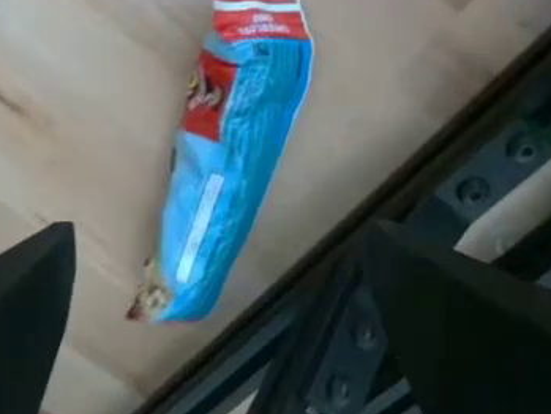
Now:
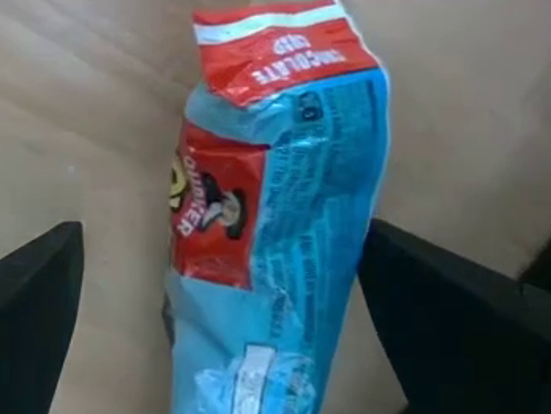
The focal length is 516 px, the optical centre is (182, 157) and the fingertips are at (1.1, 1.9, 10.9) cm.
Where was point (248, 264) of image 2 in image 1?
[218, 126]
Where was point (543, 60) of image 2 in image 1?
[410, 57]
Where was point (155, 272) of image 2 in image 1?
[170, 136]
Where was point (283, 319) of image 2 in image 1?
[232, 162]
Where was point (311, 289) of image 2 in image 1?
[250, 148]
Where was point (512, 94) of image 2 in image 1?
[389, 73]
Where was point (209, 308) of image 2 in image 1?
[195, 149]
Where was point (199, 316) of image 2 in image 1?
[189, 154]
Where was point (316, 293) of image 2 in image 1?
[252, 150]
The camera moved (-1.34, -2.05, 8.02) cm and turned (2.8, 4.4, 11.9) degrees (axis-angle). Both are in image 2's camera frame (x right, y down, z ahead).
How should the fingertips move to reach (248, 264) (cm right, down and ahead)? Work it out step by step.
Match in image 1: (218, 126)
Lens distortion: small
With the camera's turn undone = (218, 126) rotated by (-2.8, -4.4, -11.9) degrees = (174, 148)
Disparity in y = 148 - 264 = -116 px
Pixels from centre = 148 - 157 = -9 px
Depth = (focal length × move down - pixels from centre × move ahead) / disparity = (516 × (-2.05) - (-9) × 8.02) / (-116) = (-1057.8 - (-72.18)) / (-116) = -985.62 / (-116) = 8.5 cm
Right of the camera = (x - centre x) × depth / focal length = (248 - 182) × 8.5 / 516 = 1.1 cm
Down from the camera = (y - centre y) × depth / focal length = (264 - 157) × 8.5 / 516 = 1.8 cm
Offset = (right, down, depth) - fingertips = (1.1, 1.8, 8.5) - (1.1, 1.9, 10.9) = (0.0, -0.1, -2.4) cm
Is that point where the fingertips would close? yes
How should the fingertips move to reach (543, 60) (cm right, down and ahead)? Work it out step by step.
Match in image 1: (410, 57)
Lens distortion: small
With the camera's turn undone = (410, 57) rotated by (-2.8, -4.4, -11.9) degrees = (341, 46)
Disparity in x = 341 - 543 = -202 px
Pixels from centre = 341 - 182 = 159 px
Depth = (focal length × move right - pixels from centre × move ahead) / disparity = (516 × (-1.34) - 159 × 8.02) / (-202) = (-691.44 - 1275.18) / (-202) = -1966.62 / (-202) = 9.7 cm
Right of the camera = (x - centre x) × depth / focal length = (543 - 182) × 9.7 / 516 = 6.8 cm
Down from the camera = (y - centre y) × depth / focal length = (60 - 157) × 9.7 / 516 = -1.8 cm
Offset = (right, down, depth) - fingertips = (6.8, -1.8, 9.7) - (1.1, 1.9, 10.9) = (5.7, -3.7, -1.2) cm
Is that point where the fingertips would close? no
